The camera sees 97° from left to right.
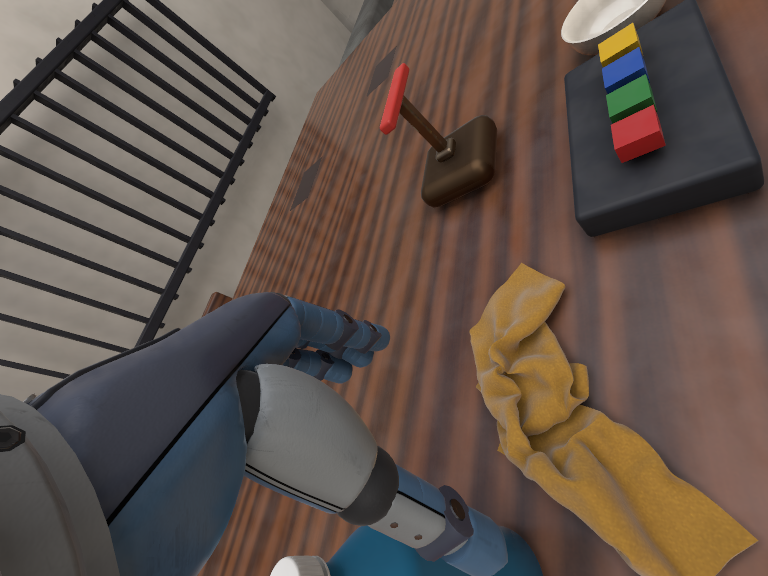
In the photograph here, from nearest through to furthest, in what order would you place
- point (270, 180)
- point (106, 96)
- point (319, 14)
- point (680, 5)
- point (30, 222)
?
1. point (680, 5)
2. point (30, 222)
3. point (106, 96)
4. point (270, 180)
5. point (319, 14)

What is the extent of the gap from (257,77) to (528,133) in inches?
125.76

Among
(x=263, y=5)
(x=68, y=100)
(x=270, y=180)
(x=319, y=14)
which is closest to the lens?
(x=68, y=100)

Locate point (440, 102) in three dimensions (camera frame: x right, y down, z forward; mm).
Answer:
(114, -375, 692)

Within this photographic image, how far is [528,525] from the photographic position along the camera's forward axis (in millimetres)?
272

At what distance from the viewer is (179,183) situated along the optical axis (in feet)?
7.59

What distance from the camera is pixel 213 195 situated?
2.26m

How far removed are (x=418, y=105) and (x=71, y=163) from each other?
87.13 inches

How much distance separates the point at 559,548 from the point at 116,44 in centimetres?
325.3

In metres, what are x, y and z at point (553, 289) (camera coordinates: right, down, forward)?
(0.162, 0.001, 0.328)

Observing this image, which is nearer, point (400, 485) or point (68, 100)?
point (400, 485)

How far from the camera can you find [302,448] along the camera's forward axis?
0.07 meters

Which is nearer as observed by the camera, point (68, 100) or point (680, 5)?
point (680, 5)

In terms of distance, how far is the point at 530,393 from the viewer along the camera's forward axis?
0.30m

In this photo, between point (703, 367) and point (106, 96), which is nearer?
point (703, 367)

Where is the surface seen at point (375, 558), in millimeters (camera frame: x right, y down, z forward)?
(-4, 142, 179)

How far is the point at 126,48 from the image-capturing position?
2266 mm

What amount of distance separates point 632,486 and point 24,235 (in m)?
2.35

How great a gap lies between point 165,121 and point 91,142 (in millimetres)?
479

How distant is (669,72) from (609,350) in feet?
0.84

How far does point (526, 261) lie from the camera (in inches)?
14.94

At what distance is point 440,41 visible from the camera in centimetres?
82.8

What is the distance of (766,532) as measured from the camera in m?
0.19
